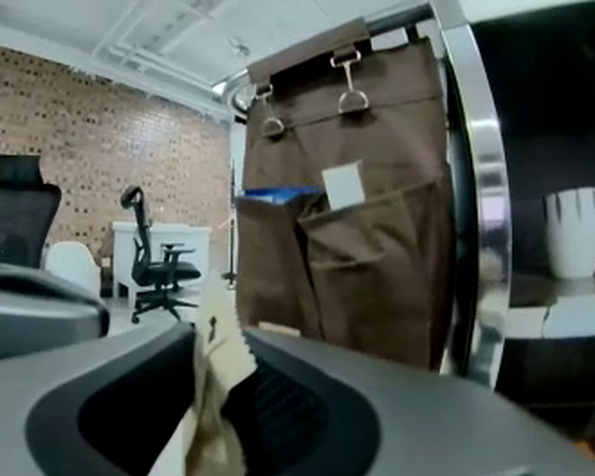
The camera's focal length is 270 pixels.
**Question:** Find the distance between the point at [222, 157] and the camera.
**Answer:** 357 cm

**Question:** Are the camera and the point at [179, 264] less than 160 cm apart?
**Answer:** Nope

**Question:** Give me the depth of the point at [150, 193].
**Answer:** 269 cm

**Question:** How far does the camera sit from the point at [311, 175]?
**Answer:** 31 cm

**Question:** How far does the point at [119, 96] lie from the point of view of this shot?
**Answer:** 223 cm

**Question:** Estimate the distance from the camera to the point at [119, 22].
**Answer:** 155 cm

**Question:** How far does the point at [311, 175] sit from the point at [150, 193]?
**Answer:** 292 cm

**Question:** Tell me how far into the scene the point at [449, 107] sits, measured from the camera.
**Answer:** 24 cm

